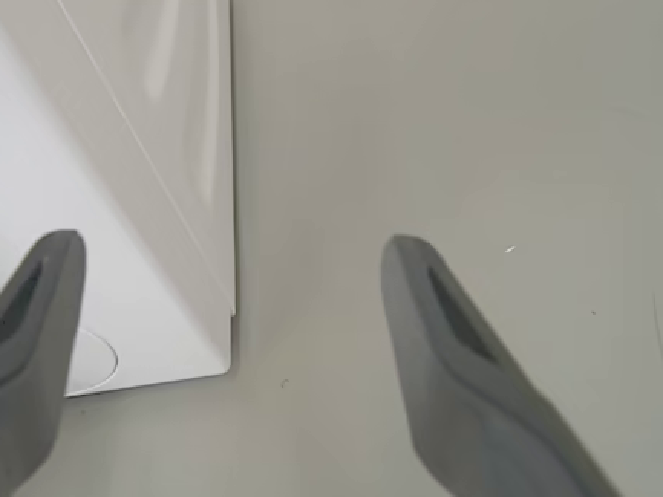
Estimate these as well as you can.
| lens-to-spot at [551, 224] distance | 49.4 centimeters |
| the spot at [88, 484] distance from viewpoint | 46.4 centimeters |
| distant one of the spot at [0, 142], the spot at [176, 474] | the spot at [176, 474] |
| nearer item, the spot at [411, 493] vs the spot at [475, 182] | the spot at [411, 493] |
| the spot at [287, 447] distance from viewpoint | 45.4 centimeters |
